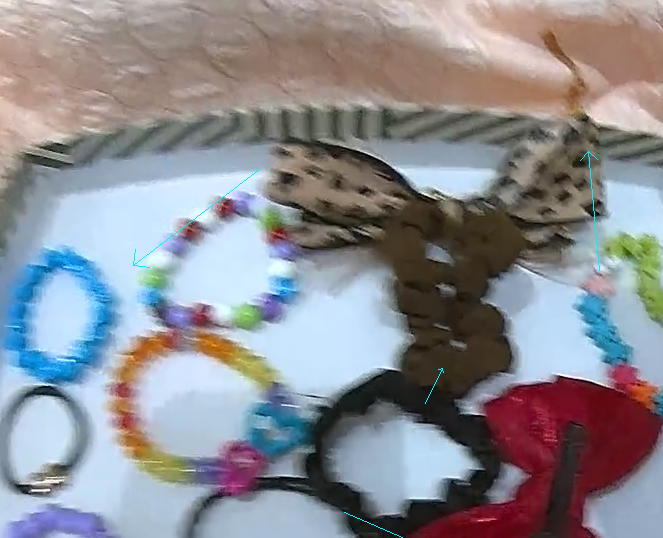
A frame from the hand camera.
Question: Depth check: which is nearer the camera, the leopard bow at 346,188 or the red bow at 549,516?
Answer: Weighing the leopard bow at 346,188 against the red bow at 549,516 for camera distance, the nearer is the red bow.

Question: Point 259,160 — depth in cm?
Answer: Point 259,160 appears at a camera distance of 26.4 cm.

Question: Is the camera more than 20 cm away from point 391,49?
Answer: yes

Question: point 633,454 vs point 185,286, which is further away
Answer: Given point 633,454 and point 185,286, the farther one from the lens is point 185,286.

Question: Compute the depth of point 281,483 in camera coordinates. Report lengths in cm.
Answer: Point 281,483 lies at roughly 18.0 cm from the camera.

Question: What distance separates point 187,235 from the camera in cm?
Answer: From the look of it, point 187,235 is 24.5 cm from the camera.

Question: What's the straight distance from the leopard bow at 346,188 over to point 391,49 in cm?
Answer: The leopard bow at 346,188 and point 391,49 are 8.3 cm apart.

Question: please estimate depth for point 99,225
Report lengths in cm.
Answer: Along the camera's viewing axis, point 99,225 is 26.0 cm out.

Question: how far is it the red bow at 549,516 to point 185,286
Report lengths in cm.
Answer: The vector from the red bow at 549,516 to point 185,286 has a length of 16.9 cm.

